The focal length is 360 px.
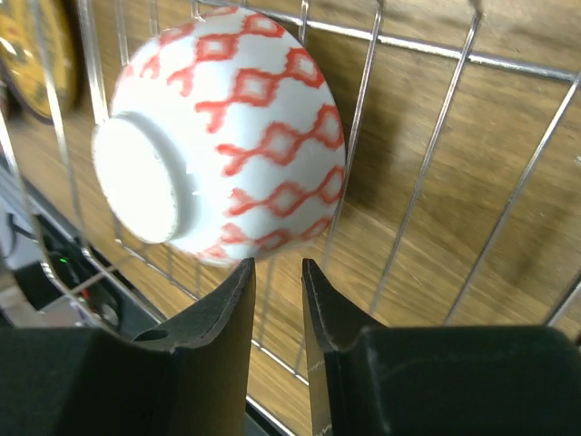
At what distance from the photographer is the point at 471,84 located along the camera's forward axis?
131mm

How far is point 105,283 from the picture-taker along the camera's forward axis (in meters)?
0.43

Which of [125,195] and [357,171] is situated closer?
[125,195]

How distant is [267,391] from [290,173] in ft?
0.79

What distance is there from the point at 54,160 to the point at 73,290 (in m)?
0.16

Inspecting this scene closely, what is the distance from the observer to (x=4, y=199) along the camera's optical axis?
0.56 metres

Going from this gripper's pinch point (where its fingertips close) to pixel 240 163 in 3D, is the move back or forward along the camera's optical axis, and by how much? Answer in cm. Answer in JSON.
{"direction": "back", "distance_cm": 3.6}

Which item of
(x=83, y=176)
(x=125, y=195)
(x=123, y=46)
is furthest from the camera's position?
(x=83, y=176)

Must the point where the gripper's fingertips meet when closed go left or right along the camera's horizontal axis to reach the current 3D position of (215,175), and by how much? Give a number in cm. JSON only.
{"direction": "left", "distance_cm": 1.9}

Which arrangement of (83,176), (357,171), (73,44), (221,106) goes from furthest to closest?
1. (83,176)
2. (73,44)
3. (357,171)
4. (221,106)

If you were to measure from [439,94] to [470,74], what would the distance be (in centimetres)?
1.3

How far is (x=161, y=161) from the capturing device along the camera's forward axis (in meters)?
0.11

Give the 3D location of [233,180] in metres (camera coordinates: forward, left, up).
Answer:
(0.115, 0.019, 0.013)

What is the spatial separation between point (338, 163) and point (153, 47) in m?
0.07

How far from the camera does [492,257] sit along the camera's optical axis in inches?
5.87

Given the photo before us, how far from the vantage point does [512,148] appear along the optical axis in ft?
0.43

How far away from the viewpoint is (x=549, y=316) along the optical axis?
144 millimetres

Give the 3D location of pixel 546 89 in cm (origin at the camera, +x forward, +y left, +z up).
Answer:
(11.8, -8.5, 4.4)

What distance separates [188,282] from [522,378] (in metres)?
0.30

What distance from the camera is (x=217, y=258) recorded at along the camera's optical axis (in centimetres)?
14.0

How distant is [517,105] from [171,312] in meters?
0.33

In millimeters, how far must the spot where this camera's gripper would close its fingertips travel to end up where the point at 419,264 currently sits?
70

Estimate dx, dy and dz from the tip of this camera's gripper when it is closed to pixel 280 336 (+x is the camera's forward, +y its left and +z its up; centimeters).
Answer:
(10.9, 0.3, -6.5)

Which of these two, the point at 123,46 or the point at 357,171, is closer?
the point at 357,171

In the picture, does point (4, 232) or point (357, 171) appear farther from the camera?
point (4, 232)

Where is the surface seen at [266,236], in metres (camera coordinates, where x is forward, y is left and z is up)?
(0.130, 0.010, -0.006)

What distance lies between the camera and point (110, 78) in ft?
0.88
